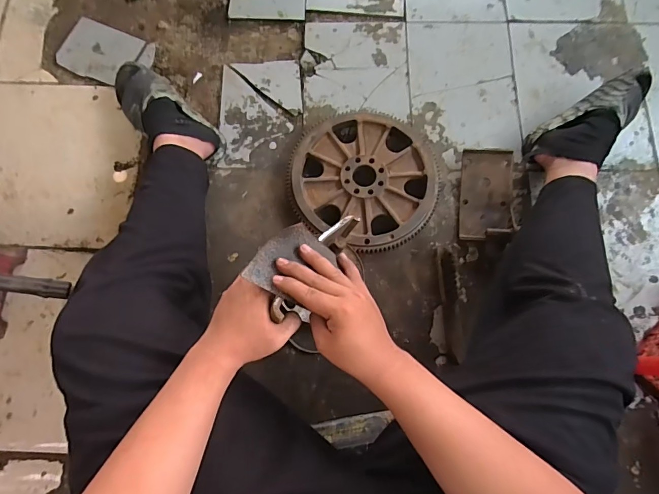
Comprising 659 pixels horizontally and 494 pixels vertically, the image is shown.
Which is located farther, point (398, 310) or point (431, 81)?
point (431, 81)

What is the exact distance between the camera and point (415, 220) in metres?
0.807

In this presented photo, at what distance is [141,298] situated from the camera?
0.517 m

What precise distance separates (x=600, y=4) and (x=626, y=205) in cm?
48.3

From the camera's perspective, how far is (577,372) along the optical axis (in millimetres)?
503

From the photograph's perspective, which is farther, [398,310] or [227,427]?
[398,310]

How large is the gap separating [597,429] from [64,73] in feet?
3.869

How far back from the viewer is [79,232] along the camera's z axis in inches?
33.31

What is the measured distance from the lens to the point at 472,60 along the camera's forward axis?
3.025 ft

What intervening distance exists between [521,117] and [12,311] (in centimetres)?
114.5

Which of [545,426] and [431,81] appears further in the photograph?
[431,81]

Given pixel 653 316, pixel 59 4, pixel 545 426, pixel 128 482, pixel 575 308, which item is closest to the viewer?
pixel 128 482

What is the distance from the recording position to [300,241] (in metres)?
0.505

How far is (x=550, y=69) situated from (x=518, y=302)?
1.978 feet

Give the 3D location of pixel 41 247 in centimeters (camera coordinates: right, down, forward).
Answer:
(-60.7, 0.2, 84.3)

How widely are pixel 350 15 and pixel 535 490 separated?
978mm

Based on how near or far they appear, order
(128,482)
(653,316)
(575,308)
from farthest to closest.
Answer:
(653,316)
(575,308)
(128,482)

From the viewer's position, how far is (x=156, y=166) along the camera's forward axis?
69.8cm

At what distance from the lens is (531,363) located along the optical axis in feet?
1.768

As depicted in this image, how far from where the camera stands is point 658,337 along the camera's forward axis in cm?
76.7

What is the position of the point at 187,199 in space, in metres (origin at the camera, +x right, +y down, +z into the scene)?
(-0.258, -0.087, 0.726)

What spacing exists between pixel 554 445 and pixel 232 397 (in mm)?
386

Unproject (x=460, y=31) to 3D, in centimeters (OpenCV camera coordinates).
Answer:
(30.7, -50.5, 93.4)
